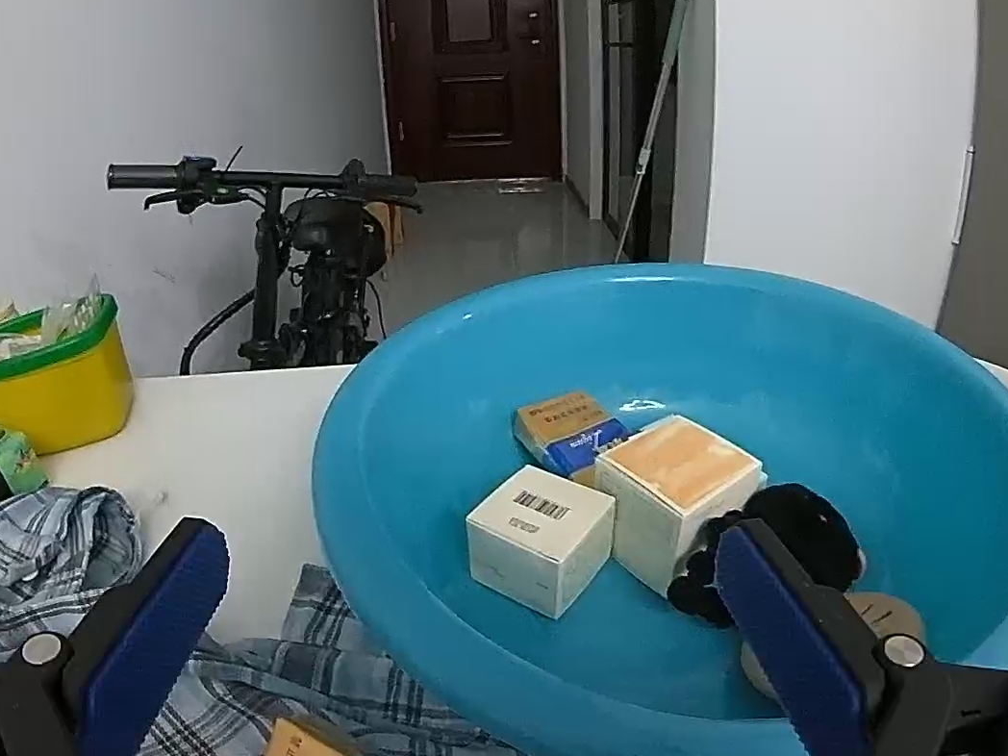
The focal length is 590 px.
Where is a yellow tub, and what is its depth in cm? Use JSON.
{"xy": [64, 393], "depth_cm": 35.9}
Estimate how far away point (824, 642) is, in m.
0.067
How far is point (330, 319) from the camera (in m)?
1.341
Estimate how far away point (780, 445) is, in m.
0.338
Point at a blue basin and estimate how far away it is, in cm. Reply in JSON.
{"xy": [849, 398], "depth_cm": 31.0}
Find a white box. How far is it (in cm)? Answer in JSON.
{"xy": [540, 537], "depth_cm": 24.7}
